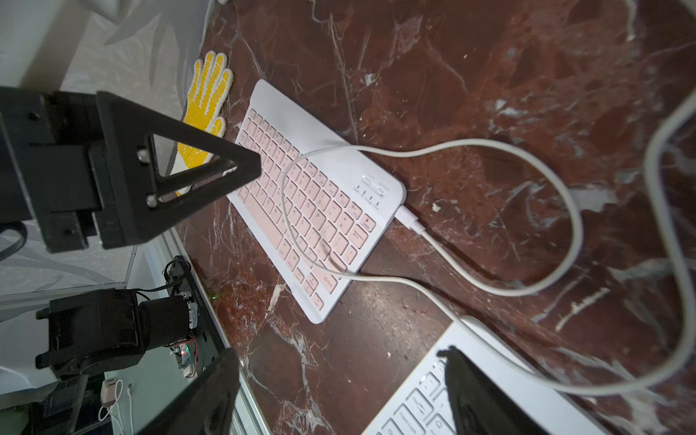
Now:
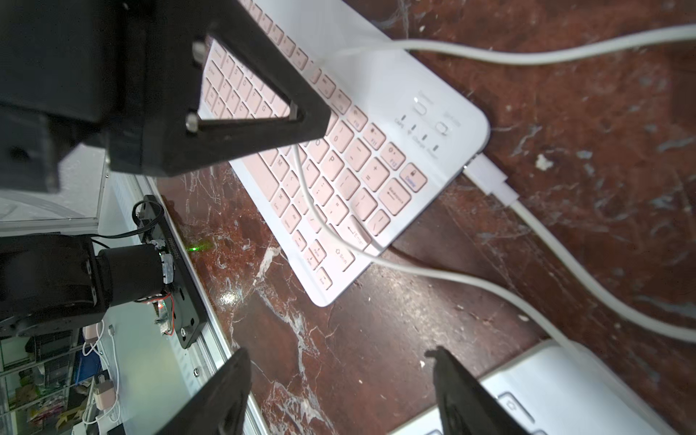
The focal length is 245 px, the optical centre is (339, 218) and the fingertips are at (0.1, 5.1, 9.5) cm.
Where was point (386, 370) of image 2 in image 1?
[366, 366]
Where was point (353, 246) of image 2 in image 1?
[335, 272]
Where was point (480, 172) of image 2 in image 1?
[403, 216]
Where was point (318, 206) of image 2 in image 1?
[311, 248]
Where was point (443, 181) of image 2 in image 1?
[384, 223]
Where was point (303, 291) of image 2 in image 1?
[303, 315]
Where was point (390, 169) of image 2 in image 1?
[354, 218]
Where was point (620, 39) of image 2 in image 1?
[457, 142]
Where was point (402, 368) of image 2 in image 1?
[376, 361]
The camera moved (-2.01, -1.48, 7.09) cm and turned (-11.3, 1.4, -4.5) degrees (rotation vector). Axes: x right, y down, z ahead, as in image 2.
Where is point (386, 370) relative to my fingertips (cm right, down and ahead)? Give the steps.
Match in image 1: (366, 366)
Lens distortion: small
With the camera's turn undone = (366, 366) rotated by (11.3, -1.4, 4.5) degrees = (349, 307)
Disparity in y = 307 - 370 = -63 px
Pixels from centre = 307 - 218 = 89 px
Depth = (focal length · move down - pixels from centre · move ahead) / disparity = (245 · (-1.48) - 89 · 7.09) / (-63) = (-362.6 - 631.01) / (-63) = -993.61 / (-63) = 15.8 cm
Right of the camera ≈ 3.0 cm
Down from the camera ≈ 9.1 cm
Offset = (right, down, depth) - fingertips = (3.0, 9.1, 15.8) - (0.1, 5.1, 9.5) = (2.9, 4.0, 6.3) cm
If I closed now, would that point be between the fingertips? no
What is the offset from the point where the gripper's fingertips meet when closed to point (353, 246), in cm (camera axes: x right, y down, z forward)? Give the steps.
Match in image 1: (335, 272)
Lens distortion: small
With the camera's turn undone = (335, 272) rotated by (11.3, -1.4, 4.5) degrees = (327, 222)
Disparity in x = 327 - 353 = -26 px
Pixels from centre = 327 - 339 = -12 px
Depth = (focal length · move right - pixels from centre · move ahead) / disparity = (245 · (-2.01) - (-12) · 7.09) / (-26) = (-492.45 - (-85.08)) / (-26) = -407.37 / (-26) = 15.7 cm
Right of the camera ≈ 0.9 cm
Down from the camera ≈ 1.6 cm
Offset = (right, down, depth) - fingertips = (0.9, 1.6, 15.7) - (0.1, 5.1, 9.5) = (0.8, -3.5, 6.2) cm
If I closed now, would that point be between the fingertips? no
